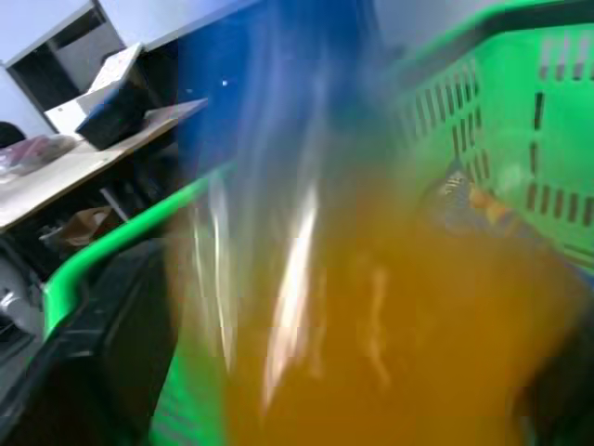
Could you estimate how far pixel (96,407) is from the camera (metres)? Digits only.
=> 0.063
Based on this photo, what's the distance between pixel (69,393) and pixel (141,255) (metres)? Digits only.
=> 0.030
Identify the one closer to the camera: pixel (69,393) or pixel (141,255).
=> pixel (69,393)
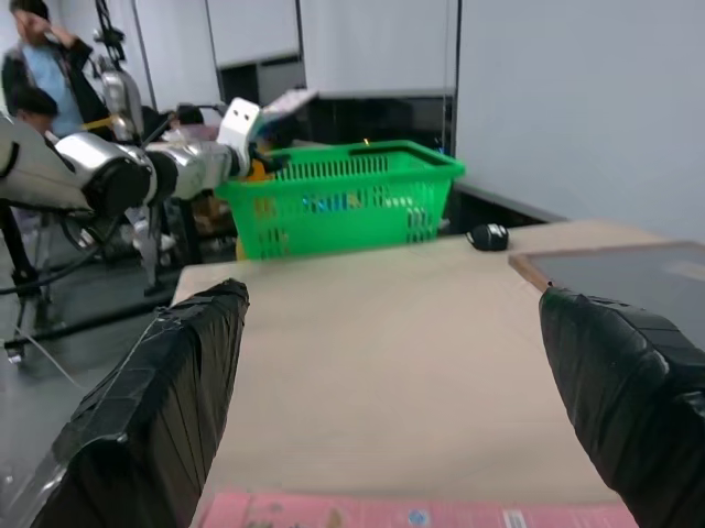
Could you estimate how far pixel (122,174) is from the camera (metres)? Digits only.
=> 0.419
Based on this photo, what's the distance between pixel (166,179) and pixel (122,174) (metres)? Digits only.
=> 0.068
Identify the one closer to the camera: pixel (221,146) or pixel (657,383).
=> pixel (657,383)
